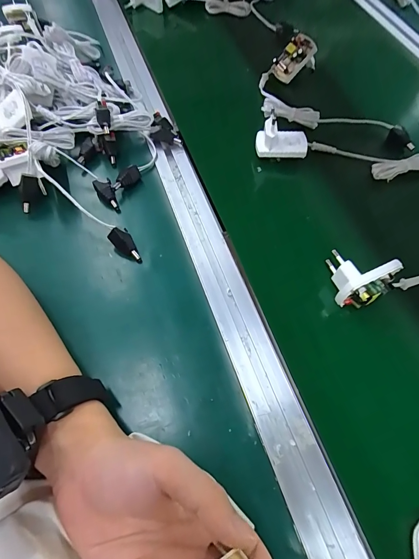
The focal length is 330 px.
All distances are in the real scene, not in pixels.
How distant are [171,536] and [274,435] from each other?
0.341ft

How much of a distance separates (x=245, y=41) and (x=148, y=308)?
0.637 m

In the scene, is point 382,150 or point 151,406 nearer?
point 151,406

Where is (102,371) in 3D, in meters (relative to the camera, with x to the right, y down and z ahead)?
(-0.093, 0.079, 0.288)

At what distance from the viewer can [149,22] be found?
60.0cm

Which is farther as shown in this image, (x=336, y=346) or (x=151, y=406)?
(x=336, y=346)

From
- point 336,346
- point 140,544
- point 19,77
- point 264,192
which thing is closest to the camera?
point 140,544

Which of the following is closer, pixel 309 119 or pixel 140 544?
pixel 140 544

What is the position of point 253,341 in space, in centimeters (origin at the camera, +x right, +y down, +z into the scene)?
(4.0, 5.8, 31.0)

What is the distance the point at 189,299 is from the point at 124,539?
18.4cm

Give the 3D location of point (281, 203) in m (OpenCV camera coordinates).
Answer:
(0.108, -0.113, 0.500)

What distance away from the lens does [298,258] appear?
1.802ft

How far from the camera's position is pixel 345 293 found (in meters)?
0.304

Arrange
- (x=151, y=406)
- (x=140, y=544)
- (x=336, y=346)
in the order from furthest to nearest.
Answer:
1. (x=336, y=346)
2. (x=151, y=406)
3. (x=140, y=544)

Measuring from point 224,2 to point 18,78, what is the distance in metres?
0.408

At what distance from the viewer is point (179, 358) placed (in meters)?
0.296

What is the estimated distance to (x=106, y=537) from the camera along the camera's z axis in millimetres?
201

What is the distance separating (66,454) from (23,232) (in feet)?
0.793

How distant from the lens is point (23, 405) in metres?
0.212

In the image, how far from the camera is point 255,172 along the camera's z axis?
0.427 metres

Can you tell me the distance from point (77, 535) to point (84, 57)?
0.581 metres

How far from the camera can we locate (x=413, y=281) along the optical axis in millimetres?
336

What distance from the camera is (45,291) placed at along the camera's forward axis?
1.058 feet
